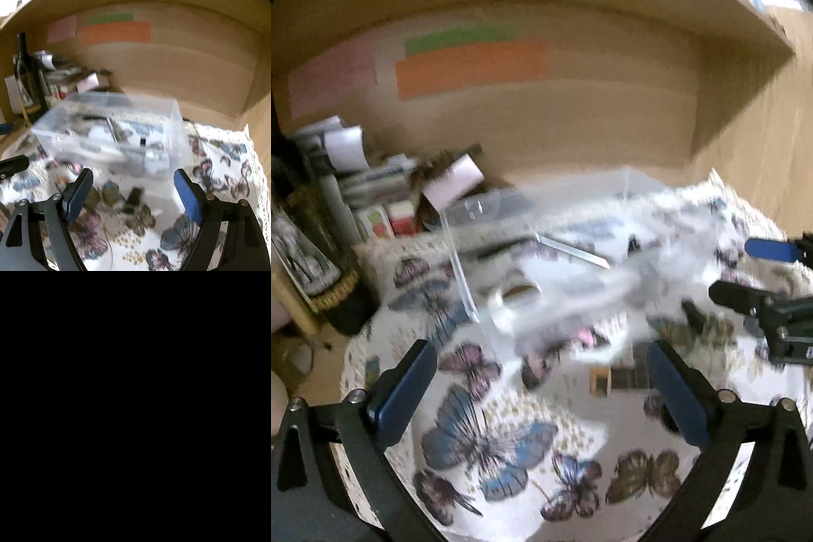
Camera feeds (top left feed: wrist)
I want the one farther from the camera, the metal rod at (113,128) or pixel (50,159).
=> The metal rod at (113,128) is the more distant one.
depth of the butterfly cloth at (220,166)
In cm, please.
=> Looks like 21.8 cm.
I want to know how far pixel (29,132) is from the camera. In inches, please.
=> Around 10.7 in.
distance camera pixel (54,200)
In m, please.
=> It's roughly 0.061 m from the lens.
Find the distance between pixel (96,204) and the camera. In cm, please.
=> It's about 16.1 cm away.
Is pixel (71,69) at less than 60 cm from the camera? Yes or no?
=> Yes.
